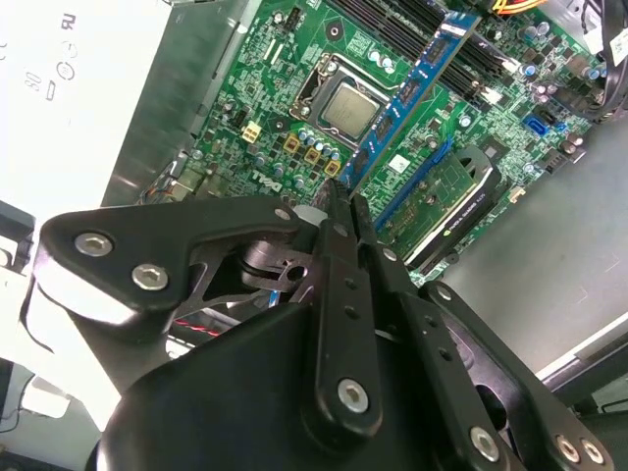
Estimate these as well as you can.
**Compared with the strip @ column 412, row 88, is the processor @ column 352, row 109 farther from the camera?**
yes

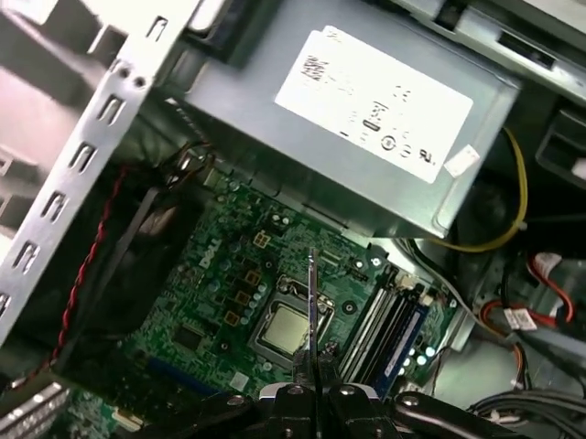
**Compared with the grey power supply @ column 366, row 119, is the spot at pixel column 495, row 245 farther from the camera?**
yes

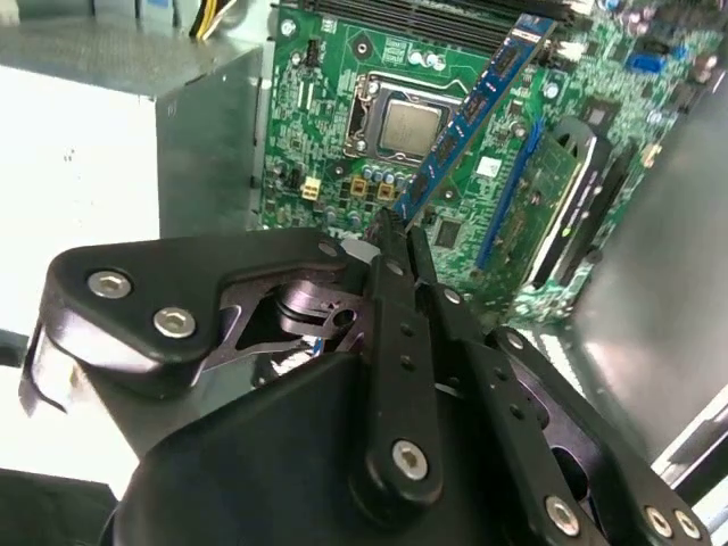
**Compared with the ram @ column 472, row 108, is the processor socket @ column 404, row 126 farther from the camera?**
yes

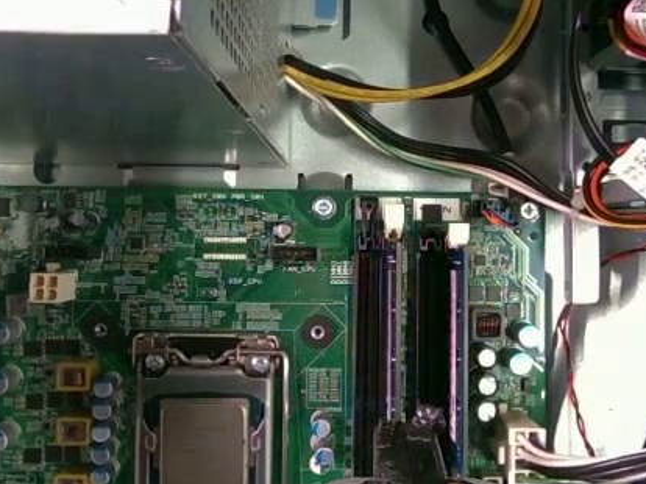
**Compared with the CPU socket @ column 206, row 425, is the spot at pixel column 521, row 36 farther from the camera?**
no

